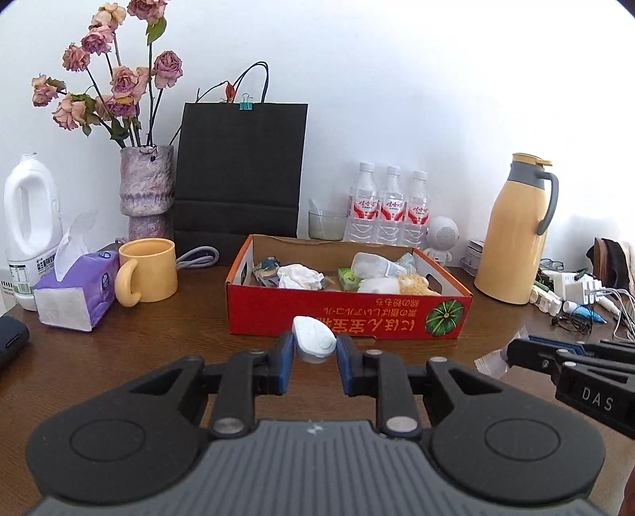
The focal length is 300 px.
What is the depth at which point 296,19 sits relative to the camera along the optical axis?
0.512 metres

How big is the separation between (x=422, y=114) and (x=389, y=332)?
523 millimetres

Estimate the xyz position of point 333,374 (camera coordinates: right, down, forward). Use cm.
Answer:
(2.0, 12.0, 31.2)

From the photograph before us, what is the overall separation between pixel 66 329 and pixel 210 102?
1.648 ft

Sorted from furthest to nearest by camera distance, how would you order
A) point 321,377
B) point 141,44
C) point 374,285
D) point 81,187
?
point 81,187, point 141,44, point 374,285, point 321,377

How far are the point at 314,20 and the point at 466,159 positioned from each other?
1.658ft

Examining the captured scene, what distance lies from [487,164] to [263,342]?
692mm

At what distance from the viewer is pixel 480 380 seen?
75 mm

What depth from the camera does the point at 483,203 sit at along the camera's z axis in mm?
686

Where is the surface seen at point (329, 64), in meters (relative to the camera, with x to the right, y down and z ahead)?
(0.030, -0.455, 0.558)

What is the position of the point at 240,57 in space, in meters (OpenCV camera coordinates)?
(-0.172, -0.475, 0.540)

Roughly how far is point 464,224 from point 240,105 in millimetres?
606

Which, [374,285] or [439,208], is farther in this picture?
[439,208]

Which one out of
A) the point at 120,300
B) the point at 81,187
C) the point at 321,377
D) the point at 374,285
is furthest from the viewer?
the point at 81,187

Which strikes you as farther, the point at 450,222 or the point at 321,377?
the point at 450,222

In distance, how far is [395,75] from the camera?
571 millimetres

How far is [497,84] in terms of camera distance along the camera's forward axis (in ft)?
1.870

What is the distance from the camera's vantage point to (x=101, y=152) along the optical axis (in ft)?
1.906

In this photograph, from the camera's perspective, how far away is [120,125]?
473mm

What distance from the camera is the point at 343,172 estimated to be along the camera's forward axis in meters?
0.650

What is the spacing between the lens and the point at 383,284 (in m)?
0.438

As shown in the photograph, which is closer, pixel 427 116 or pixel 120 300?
pixel 120 300

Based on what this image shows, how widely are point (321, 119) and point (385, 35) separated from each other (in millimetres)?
276
